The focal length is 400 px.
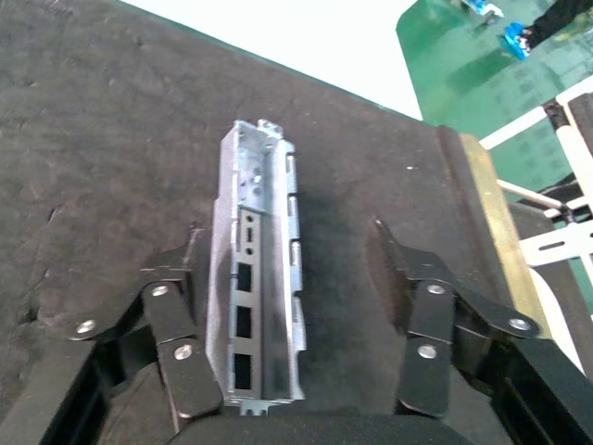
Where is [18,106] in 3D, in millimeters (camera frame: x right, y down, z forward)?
(-105, -44, 145)

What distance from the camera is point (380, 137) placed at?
11.21 inches

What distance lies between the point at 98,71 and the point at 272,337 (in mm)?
136

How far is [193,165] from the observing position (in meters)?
0.181

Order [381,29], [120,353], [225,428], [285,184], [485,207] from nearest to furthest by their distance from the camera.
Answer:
[225,428] < [120,353] < [285,184] < [485,207] < [381,29]

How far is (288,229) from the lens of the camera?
0.564 ft

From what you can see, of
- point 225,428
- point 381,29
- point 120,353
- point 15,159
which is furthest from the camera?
point 381,29

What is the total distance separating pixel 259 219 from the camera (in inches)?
6.84

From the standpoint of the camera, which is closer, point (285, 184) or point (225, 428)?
point (225, 428)

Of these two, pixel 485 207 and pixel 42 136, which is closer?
pixel 42 136

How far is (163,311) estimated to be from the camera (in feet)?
0.339

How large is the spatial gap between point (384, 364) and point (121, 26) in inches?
8.46

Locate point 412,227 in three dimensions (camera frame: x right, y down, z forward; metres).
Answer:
(0.075, 0.003, 0.268)

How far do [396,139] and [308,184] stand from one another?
0.340ft

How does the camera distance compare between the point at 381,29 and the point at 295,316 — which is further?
the point at 381,29

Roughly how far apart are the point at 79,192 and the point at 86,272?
0.103ft

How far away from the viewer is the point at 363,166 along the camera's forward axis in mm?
261

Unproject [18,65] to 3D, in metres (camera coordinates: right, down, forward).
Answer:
(-0.109, -0.062, 0.150)

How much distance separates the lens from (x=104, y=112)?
16.4 cm

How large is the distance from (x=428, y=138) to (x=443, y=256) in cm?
10.2

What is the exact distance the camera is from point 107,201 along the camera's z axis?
151 millimetres

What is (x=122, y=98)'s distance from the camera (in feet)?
0.566

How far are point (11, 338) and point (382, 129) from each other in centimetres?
24.9
